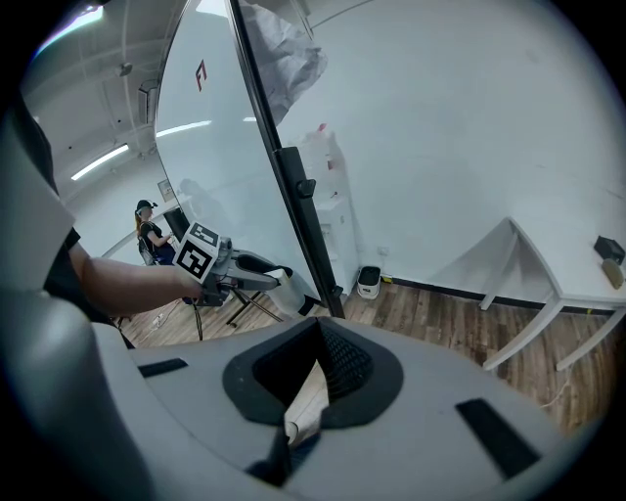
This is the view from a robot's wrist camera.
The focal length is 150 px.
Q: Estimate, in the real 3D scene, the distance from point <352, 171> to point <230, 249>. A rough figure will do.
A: 957 mm
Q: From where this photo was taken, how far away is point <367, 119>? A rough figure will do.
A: 706 mm
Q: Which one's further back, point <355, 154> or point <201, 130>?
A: Point <355, 154>
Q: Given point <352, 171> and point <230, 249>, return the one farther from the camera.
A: Point <352, 171>
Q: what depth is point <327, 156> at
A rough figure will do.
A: 915 mm
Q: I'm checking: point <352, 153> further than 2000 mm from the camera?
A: No
